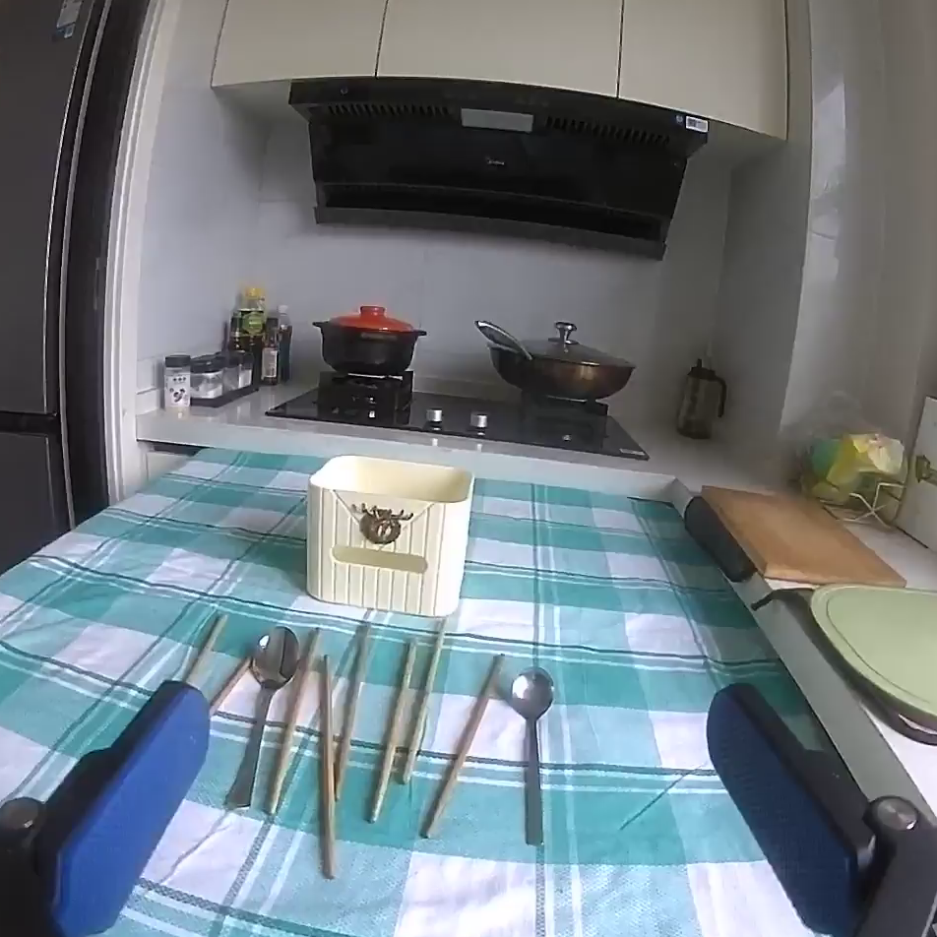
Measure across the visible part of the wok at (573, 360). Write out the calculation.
Physical span ≈ 28.9 cm
Edges: (492, 359), (629, 362)
Apparent span = √((629 - 492)² + (362 - 359)²) = 137 px
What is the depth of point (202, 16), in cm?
88.4
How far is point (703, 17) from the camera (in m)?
0.90
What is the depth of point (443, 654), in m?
0.55
